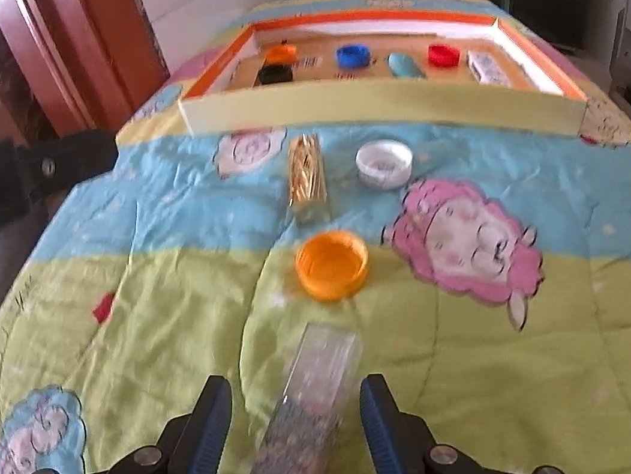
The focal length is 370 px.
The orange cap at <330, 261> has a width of 0.031 metres.
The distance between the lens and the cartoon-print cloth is 0.135 metres.
